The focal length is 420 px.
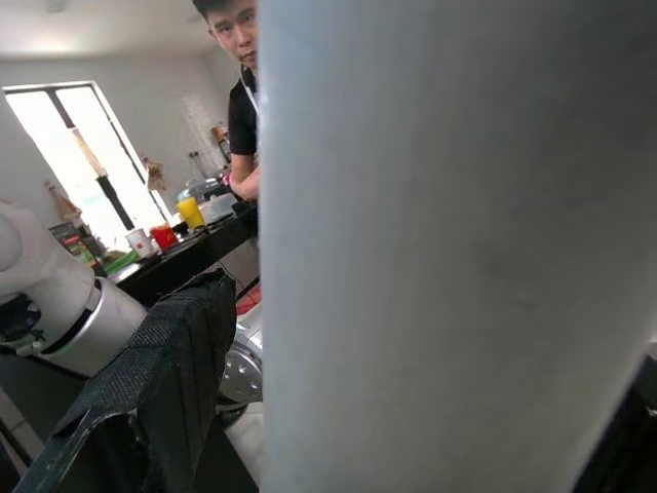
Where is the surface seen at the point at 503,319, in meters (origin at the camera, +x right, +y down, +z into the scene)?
(0.020, 0.009, 0.047)

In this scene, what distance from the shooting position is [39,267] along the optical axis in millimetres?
222

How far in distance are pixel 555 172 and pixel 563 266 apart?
0.011m

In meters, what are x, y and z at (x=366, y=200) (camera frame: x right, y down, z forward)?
(0.004, -0.004, 0.044)

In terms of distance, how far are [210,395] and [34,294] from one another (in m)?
0.196

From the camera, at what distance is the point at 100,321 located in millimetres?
247

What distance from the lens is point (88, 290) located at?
0.809ft

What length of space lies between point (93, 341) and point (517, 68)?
27.2 cm

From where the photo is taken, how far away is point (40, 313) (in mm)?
227

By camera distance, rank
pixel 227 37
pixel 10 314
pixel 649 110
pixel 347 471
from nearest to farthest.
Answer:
pixel 649 110, pixel 347 471, pixel 10 314, pixel 227 37

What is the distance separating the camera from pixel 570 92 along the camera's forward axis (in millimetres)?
38

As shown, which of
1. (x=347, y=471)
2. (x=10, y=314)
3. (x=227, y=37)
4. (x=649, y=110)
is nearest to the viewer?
(x=649, y=110)

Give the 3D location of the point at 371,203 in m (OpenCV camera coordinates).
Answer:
(0.005, -0.004, 0.044)

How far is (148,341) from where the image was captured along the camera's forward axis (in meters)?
0.071

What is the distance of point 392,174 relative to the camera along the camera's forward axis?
1.67 inches

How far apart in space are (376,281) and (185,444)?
4.6 cm

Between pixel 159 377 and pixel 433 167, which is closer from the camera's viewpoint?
pixel 433 167

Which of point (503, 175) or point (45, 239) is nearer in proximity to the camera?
point (503, 175)

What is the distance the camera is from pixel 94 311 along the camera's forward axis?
0.245m

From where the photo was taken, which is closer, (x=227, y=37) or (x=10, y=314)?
(x=10, y=314)

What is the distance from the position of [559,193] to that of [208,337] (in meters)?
0.068

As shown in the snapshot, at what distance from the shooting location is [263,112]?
4.7 centimetres
